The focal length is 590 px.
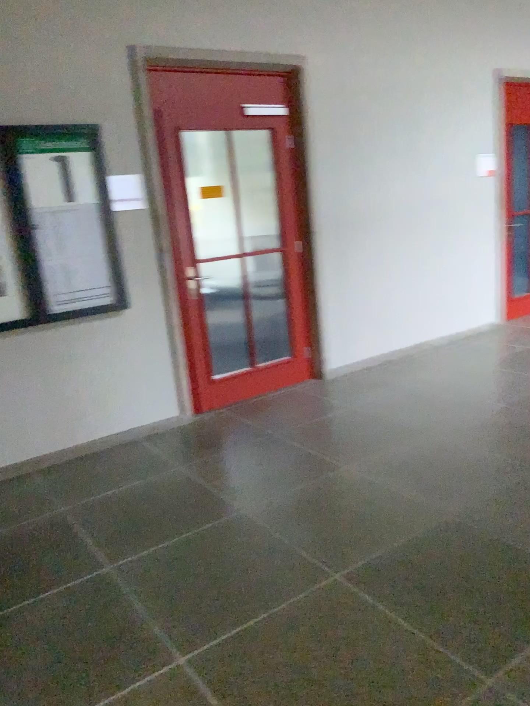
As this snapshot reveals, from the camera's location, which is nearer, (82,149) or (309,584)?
(309,584)

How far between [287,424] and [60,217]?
1.93 meters

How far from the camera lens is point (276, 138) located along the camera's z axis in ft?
14.5

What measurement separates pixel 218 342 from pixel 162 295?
677mm

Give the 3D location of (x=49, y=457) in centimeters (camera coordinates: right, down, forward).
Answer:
(-133, 70, 366)

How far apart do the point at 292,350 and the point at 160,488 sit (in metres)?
1.96

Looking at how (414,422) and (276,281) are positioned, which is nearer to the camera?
(414,422)

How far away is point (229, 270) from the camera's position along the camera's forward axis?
4.52 meters

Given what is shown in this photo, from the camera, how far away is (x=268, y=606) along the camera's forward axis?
2.15 meters

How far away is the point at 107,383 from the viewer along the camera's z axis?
12.7 ft

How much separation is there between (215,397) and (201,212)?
4.50 feet

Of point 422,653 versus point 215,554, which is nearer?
point 422,653

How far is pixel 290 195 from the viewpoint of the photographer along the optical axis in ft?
14.9

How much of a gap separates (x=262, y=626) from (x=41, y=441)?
215cm

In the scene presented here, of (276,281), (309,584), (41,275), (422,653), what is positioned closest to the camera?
(422,653)

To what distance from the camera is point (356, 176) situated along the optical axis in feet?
16.0

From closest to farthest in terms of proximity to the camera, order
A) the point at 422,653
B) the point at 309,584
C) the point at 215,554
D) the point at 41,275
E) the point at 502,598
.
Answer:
1. the point at 422,653
2. the point at 502,598
3. the point at 309,584
4. the point at 215,554
5. the point at 41,275

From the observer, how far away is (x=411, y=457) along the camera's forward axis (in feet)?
10.6

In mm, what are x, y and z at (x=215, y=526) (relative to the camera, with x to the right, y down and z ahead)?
(-225, 844, 2730)

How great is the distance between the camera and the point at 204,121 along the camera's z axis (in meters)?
4.10

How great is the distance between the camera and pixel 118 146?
3.69 m

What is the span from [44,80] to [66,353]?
5.27 ft

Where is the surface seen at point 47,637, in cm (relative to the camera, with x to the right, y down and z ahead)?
(-78, 105, 211)
